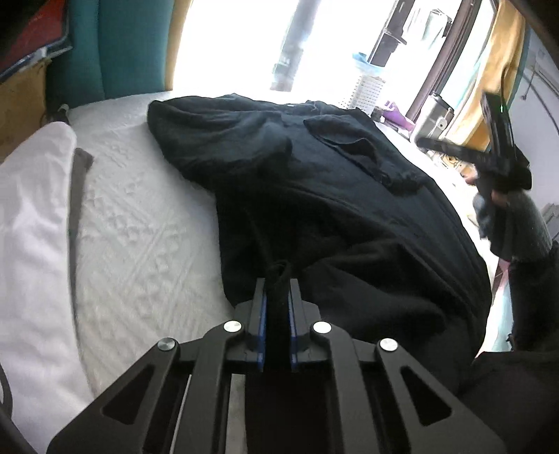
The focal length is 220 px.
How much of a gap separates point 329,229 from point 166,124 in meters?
0.23

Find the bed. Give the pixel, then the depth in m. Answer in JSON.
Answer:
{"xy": [140, 217], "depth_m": 0.147}

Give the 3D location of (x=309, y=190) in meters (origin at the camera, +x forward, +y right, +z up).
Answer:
(0.200, 0.031, 0.039)

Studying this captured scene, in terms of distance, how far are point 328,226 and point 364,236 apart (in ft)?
0.11

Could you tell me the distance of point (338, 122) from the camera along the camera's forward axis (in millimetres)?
316

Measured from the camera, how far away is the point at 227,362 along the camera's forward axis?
0.208ft

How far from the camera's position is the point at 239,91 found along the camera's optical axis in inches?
15.72

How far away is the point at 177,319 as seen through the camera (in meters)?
0.11

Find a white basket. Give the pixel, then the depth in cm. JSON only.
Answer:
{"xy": [367, 91], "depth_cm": 41.9}

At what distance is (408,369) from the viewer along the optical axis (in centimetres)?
5.1

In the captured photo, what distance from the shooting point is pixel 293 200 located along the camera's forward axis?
7.08 inches

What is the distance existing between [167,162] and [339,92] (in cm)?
47.5

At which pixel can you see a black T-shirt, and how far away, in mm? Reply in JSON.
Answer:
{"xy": [314, 196], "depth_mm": 185}

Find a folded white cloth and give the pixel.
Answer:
(31, 224)

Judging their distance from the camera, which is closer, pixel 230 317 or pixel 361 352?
pixel 361 352

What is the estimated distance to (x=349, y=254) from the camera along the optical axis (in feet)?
0.54

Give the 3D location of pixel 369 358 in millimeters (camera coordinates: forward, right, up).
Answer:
(62, 34, -46)

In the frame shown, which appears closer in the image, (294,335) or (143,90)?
(294,335)

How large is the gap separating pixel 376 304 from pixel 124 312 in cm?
16.5

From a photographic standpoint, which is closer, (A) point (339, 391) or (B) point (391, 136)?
(A) point (339, 391)

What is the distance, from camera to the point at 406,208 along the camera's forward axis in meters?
0.24
